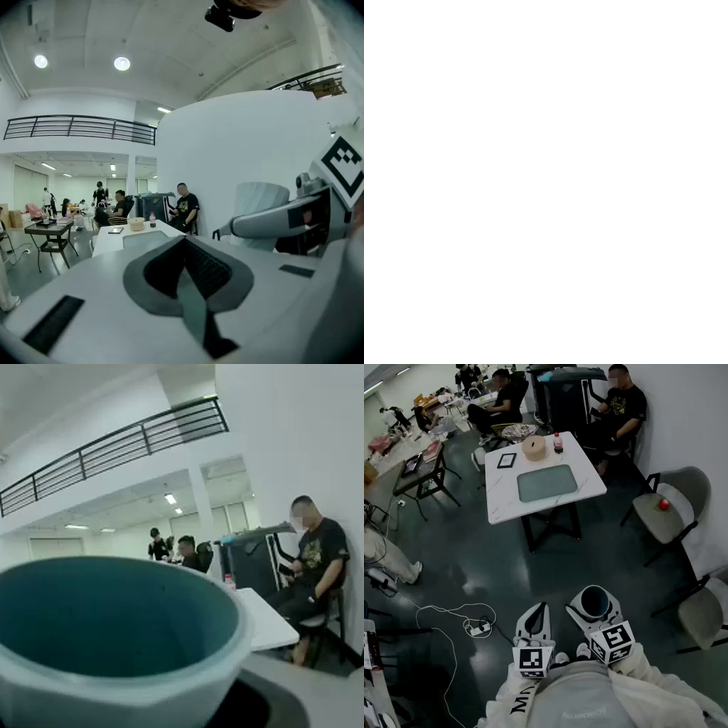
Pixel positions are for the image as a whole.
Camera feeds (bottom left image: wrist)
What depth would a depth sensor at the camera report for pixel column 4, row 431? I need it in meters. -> 3.73 meters
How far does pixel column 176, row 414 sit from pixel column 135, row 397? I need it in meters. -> 1.09 meters
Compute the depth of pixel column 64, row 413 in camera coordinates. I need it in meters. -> 3.91 meters
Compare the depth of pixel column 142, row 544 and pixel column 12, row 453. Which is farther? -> Pixel column 142, row 544
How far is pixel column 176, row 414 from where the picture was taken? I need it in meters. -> 3.67 meters
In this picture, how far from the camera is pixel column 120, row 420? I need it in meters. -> 3.80 meters
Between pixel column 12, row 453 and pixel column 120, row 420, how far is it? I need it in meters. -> 3.76 meters
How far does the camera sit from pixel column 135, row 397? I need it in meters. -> 3.78 meters
